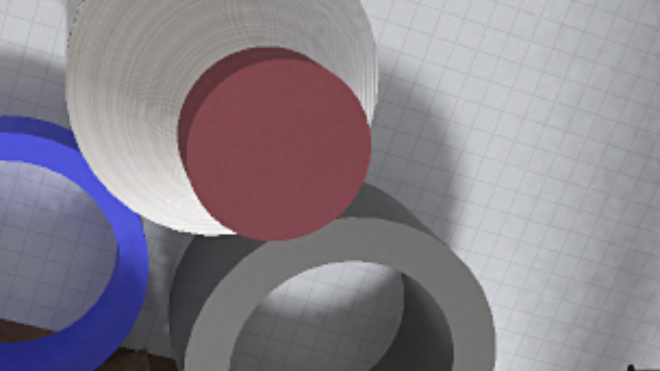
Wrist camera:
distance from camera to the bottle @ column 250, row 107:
15 cm
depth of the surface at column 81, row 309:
34 cm
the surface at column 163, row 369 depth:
35 cm
